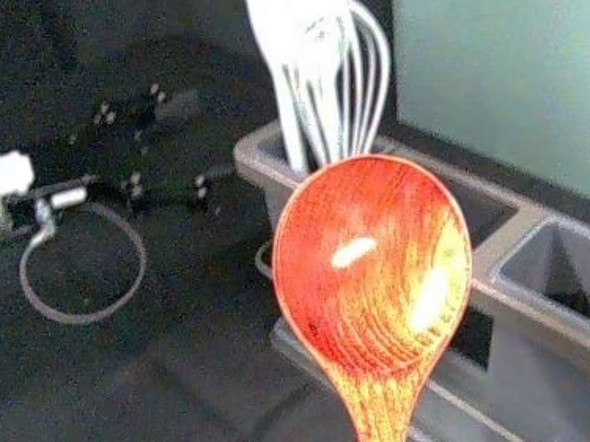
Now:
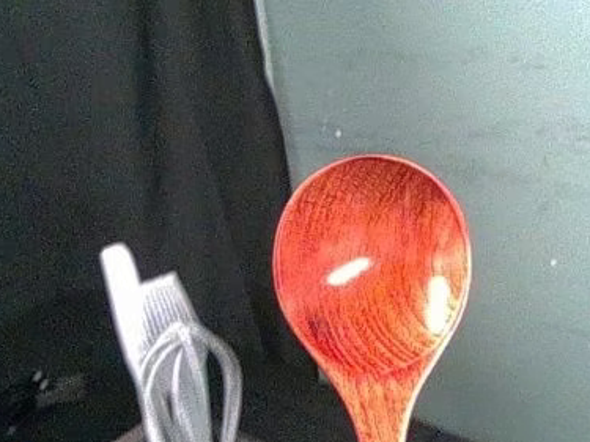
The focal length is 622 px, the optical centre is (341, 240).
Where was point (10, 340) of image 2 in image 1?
[108, 78]
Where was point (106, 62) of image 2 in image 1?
out of view
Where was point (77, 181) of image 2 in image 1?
out of view
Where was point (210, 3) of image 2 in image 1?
out of view
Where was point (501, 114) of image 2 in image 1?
out of view
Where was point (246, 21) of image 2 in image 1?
out of view
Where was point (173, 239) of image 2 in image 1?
out of view
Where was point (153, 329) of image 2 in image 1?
[298, 8]
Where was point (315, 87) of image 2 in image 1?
out of view
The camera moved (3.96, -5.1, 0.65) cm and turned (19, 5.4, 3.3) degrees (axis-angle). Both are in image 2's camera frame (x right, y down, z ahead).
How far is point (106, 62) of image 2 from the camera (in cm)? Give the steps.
Same point in image 1: out of view, so can't triangulate
Estimated depth ≈ 80.6 cm
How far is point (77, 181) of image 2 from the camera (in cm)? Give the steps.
Same point in image 1: out of view, so can't triangulate
Estimated depth ≈ 83.0 cm
